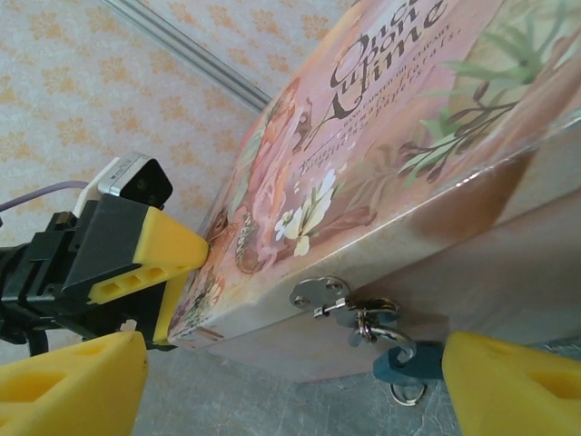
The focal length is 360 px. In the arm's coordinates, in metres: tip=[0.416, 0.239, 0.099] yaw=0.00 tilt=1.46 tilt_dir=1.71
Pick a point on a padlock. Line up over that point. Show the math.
Padlock: at (422, 368)
Going straight down, the gripper lands at: (295, 348)
Gap right in the picture ≈ -0.001 m
Gap up in the picture ≈ 0.017 m (measured parallel to the ground, though from here the point appears below the landing spot)
Picture right, in the arm's axes = (cos(yaw), sin(yaw)) = (cos(0.00), sin(0.00)) = (1.000, 0.000)
Picture up, in the arm's axes = (-sin(yaw), cos(yaw)) = (0.000, 1.000)
Move = gap right · picture right + gap up · picture up = -0.001 · (1.000, 0.000) + 0.017 · (0.000, 1.000) = (-0.001, 0.017) m
New position = tip + move = (0.416, 0.239) + (-0.001, 0.017) = (0.415, 0.256) m
Distance to move = √((-0.001)² + 0.017²) = 0.017 m
Lined up before moving (within 0.02 m)? 0.017 < 0.02, so yes
